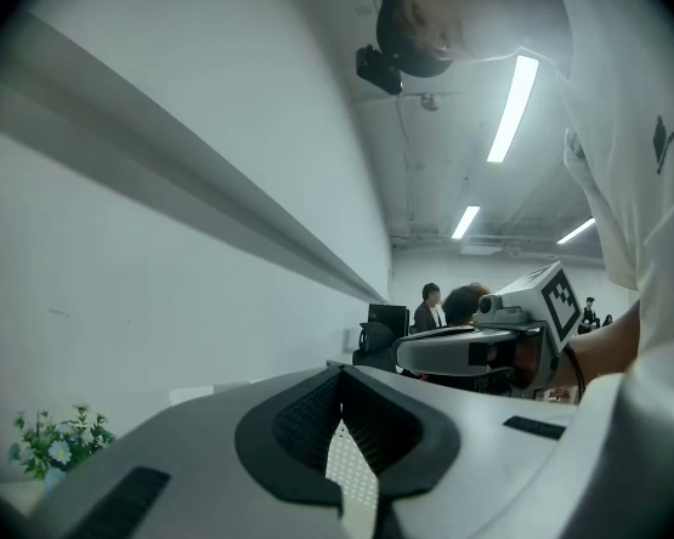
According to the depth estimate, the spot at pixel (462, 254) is 4.7 metres from the camera.
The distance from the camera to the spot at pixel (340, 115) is 1.2 metres.
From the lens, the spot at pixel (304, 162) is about 0.7 metres away.
